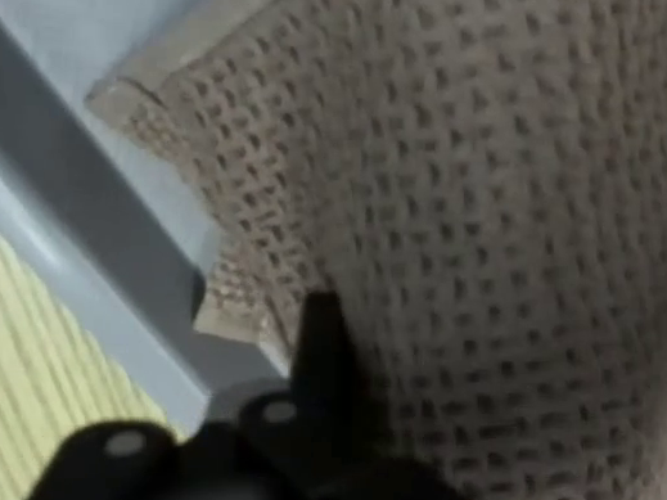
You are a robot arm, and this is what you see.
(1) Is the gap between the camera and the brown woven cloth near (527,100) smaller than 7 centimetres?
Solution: no
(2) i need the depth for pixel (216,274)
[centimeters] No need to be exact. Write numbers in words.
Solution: nineteen centimetres
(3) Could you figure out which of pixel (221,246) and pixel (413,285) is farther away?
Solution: pixel (221,246)
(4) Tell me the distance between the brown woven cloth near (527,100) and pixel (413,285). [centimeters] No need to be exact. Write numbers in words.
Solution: three centimetres
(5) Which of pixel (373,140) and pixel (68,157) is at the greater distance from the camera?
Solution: pixel (68,157)
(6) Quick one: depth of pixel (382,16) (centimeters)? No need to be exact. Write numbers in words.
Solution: thirteen centimetres
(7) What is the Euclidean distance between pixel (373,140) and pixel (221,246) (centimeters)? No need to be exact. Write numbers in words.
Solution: six centimetres
